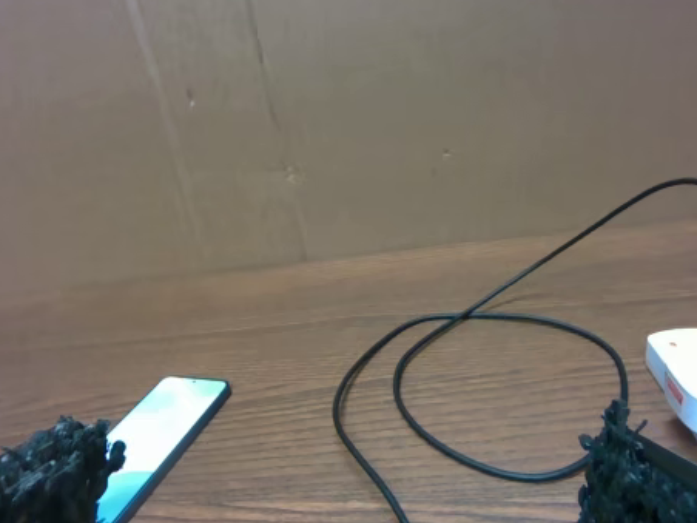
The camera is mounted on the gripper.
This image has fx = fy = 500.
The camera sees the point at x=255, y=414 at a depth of 40.8 centimeters.
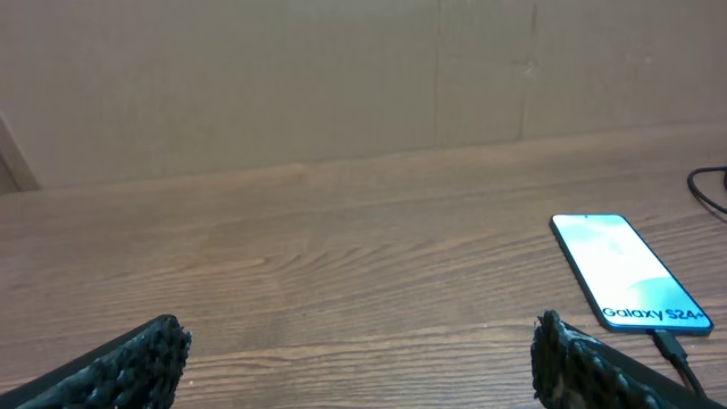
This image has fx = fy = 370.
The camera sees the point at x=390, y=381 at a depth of 27.2 centimeters.
